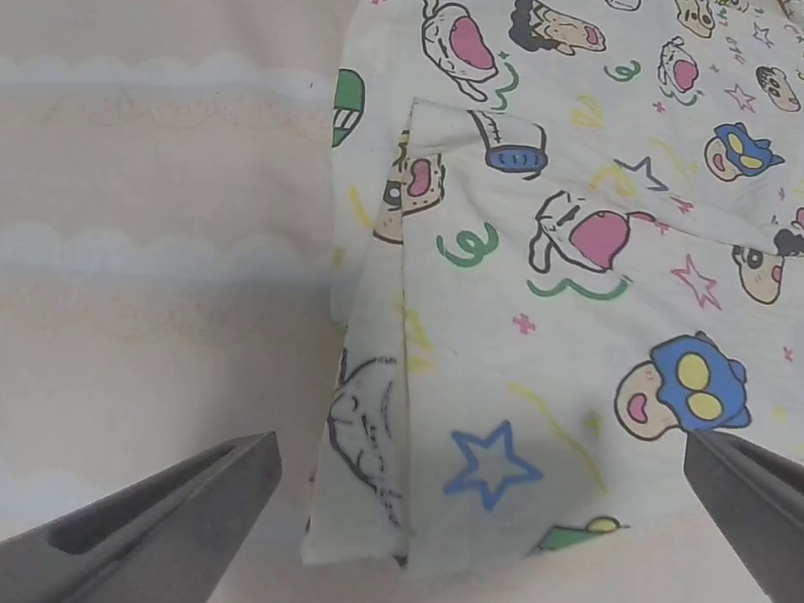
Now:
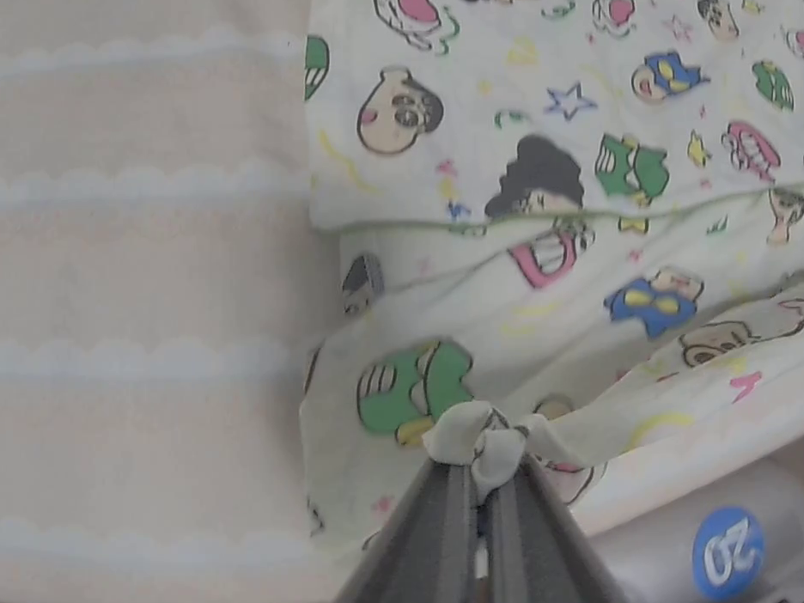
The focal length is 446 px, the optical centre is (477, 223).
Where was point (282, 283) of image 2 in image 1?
[287, 404]
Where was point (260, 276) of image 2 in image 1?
[257, 393]
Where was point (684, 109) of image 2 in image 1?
[759, 190]
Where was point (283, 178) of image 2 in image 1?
[295, 258]
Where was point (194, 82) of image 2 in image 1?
[187, 118]
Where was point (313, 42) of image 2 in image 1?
[347, 77]
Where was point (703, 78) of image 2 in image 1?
[774, 156]
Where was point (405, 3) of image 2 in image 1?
[458, 42]
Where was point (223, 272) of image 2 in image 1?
[207, 383]
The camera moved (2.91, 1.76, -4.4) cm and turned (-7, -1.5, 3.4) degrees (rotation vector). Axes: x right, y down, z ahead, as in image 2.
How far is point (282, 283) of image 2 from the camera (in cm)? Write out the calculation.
In image 1: (287, 404)
Lens distortion: too large to triangulate
Depth ≈ 17.2 cm
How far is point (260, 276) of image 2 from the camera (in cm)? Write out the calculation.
In image 1: (257, 393)
Lens distortion: too large to triangulate
Depth ≈ 17.1 cm
